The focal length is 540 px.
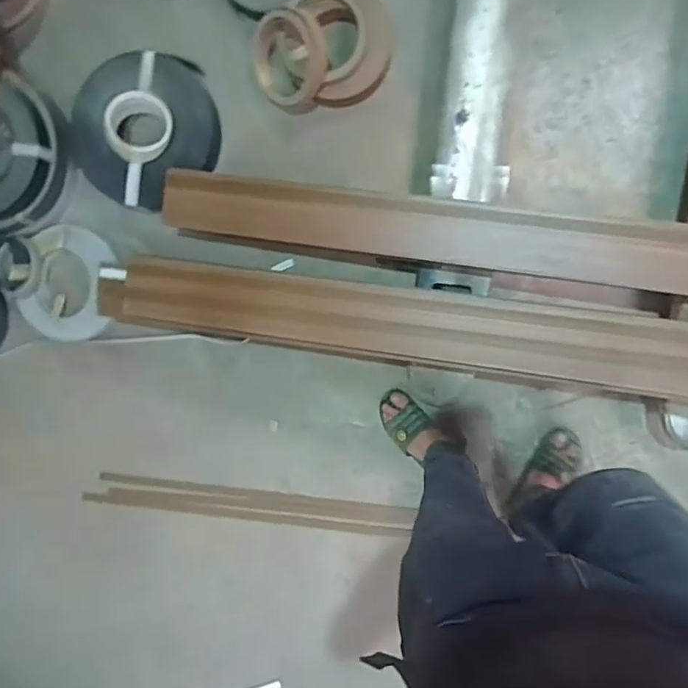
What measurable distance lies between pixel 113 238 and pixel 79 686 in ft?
4.25

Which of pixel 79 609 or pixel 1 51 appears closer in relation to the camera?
pixel 1 51

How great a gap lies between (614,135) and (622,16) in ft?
0.88

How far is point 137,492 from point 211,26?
115.7 centimetres

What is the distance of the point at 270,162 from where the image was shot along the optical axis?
130.2 cm

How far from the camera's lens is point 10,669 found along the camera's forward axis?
1.58m

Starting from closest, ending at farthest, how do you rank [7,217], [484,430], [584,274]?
[584,274]
[484,430]
[7,217]

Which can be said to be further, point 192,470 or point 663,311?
point 192,470

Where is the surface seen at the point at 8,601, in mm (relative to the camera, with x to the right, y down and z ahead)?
(-986, 757, 1590)

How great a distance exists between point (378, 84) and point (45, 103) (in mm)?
785

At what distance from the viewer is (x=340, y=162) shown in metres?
1.28

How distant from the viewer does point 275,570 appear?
1439 millimetres

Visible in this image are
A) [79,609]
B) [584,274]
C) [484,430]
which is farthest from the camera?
[79,609]

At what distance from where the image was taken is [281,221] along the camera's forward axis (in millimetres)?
1244

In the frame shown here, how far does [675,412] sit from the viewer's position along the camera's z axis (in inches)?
42.37

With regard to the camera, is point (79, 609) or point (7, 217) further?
point (79, 609)

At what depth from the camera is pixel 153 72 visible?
1284mm

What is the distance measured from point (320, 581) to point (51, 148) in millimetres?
1259

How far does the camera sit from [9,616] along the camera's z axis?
1.59m

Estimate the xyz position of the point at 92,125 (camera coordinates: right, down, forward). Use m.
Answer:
(-0.588, -0.512, 1.292)

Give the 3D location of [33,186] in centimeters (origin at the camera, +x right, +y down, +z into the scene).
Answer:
(-74.3, -37.7, 131.6)

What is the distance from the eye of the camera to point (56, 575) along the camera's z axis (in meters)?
1.62

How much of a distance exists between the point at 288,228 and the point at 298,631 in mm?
1024
